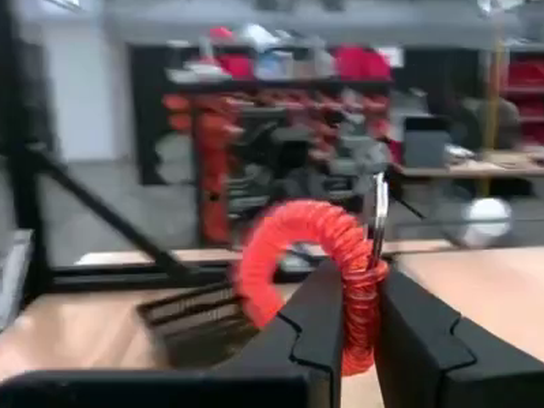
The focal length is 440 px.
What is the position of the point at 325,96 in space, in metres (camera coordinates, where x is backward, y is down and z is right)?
(-2.151, -0.527, 0.264)

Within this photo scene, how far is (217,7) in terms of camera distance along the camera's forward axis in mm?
3930

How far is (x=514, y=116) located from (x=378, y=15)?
1781 mm

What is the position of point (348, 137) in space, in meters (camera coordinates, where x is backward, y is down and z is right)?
(-2.180, -0.333, 0.383)

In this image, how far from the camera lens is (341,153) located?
2209mm

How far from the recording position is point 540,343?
0.27m

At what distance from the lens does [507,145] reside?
8.519 ft

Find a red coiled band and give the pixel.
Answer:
[307, 272]

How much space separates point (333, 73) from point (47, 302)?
1754mm

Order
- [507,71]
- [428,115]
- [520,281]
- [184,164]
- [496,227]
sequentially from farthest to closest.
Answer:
[507,71], [184,164], [428,115], [496,227], [520,281]

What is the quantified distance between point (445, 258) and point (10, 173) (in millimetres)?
614

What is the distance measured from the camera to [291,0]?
12.769 ft

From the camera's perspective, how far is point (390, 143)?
7.348 ft

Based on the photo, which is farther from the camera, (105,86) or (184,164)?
(105,86)

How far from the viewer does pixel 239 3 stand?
391.3 cm

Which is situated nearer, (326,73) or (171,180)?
(326,73)

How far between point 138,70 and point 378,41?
82.32 inches

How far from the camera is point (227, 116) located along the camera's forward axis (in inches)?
95.13
